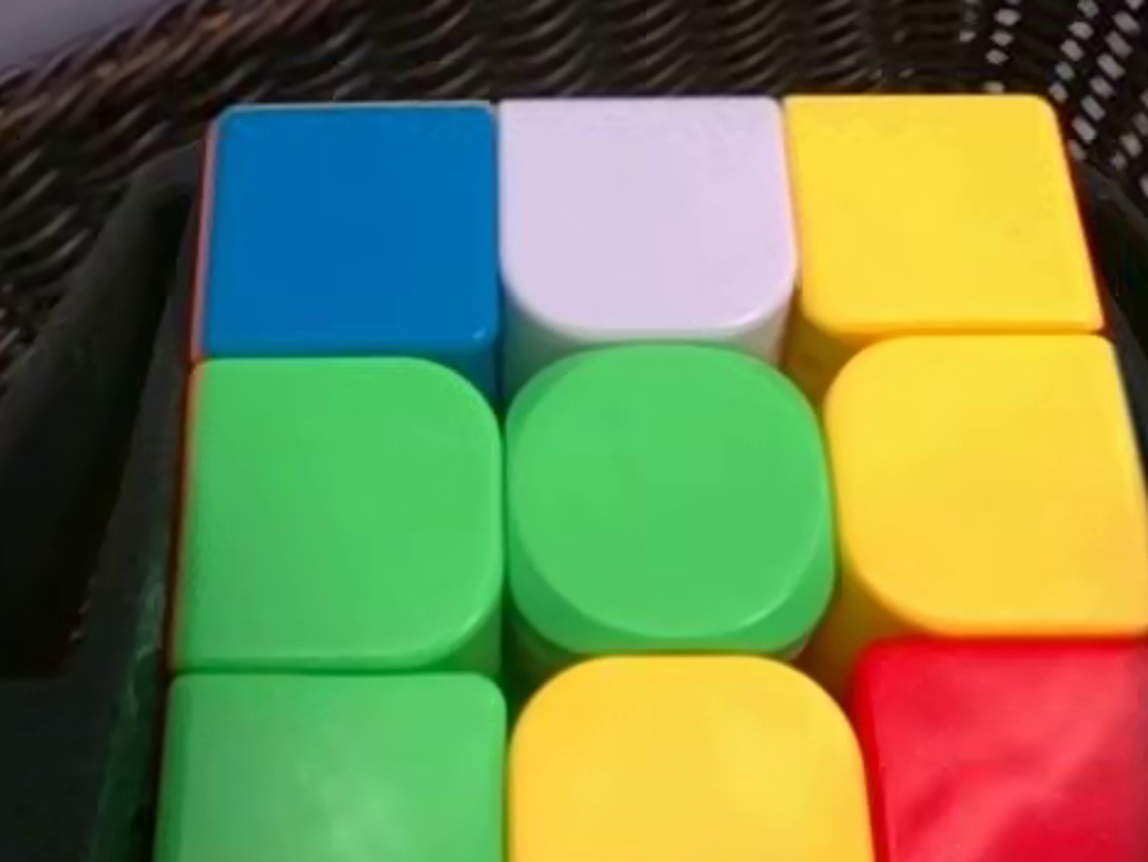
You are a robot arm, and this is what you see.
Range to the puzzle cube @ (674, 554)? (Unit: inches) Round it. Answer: 3 inches
